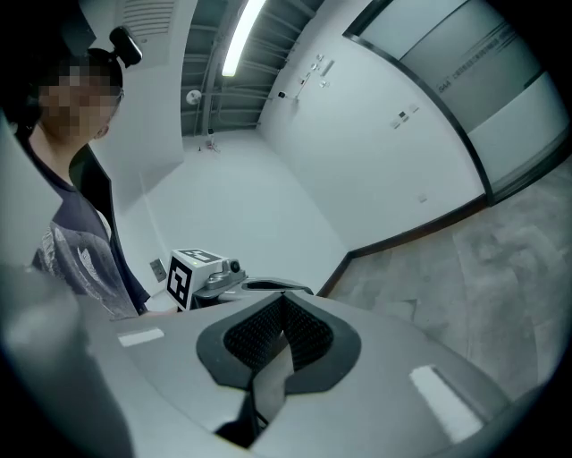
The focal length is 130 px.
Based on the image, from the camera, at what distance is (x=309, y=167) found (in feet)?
6.87

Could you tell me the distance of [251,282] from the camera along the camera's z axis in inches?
7.79

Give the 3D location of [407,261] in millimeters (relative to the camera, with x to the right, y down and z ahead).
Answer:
(1339, 396, 1151)

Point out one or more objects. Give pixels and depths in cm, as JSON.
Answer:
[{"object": "white wall", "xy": [357, 153], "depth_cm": 146.4}]

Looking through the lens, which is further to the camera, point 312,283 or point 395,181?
point 312,283

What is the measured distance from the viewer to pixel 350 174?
5.461ft

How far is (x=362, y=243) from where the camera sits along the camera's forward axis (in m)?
1.94

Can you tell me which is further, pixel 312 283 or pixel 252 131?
pixel 252 131

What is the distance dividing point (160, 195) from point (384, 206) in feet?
9.19

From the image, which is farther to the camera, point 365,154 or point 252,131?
point 252,131

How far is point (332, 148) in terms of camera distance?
1.67m

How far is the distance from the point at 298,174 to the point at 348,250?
1.59 metres

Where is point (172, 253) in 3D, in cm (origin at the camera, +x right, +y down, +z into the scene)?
(-16.2, 4.1, 16.2)

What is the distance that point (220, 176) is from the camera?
1746 millimetres

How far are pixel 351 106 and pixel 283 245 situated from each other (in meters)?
1.97

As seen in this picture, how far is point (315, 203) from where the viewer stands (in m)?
2.31

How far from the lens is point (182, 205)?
138.0 cm

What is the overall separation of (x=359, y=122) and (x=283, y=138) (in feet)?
4.40
